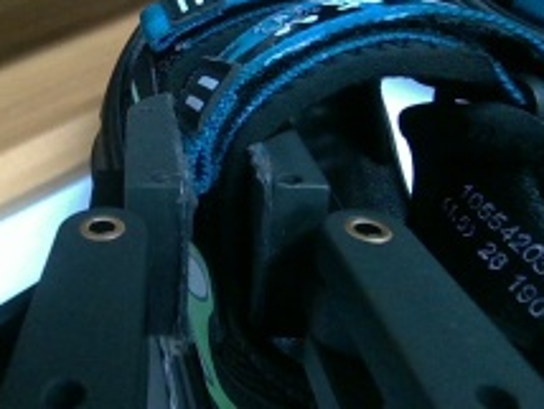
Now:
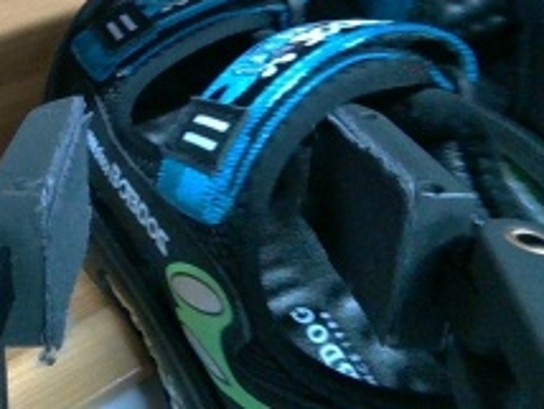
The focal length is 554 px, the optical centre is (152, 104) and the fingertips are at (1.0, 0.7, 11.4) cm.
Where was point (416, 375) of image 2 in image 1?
[218, 91]
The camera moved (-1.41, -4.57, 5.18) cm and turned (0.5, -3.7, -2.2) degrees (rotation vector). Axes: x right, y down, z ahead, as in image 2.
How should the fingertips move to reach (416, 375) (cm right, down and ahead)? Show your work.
Same point in image 1: (218, 91)
Lens distortion: small
With the camera's turn undone = (218, 91) rotated by (-0.5, 3.7, 2.2) degrees = (255, 99)
Disparity in y = 99 - 375 = -276 px
Pixels from centre = 99 - 104 = -5 px
Depth = (focal length · move down - pixels from centre · move ahead) / disparity = (554 · (-4.57) - (-5) · 5.18) / (-276) = (-2531.78 - (-25.9)) / (-276) = -2505.88 / (-276) = 9.1 cm
Right of the camera = (x - centre x) · depth / focal length = (416 - 152) · 9.1 / 554 = 4.3 cm
Down from the camera = (y - centre y) · depth / focal length = (375 - 104) · 9.1 / 554 = 4.5 cm
From the fingertips = (right, down, depth) - fingertips = (4.3, 4.5, 9.1) - (1.0, 0.7, 11.4) = (3.3, 3.8, -2.3) cm
If I closed now, would that point be between the fingertips? no
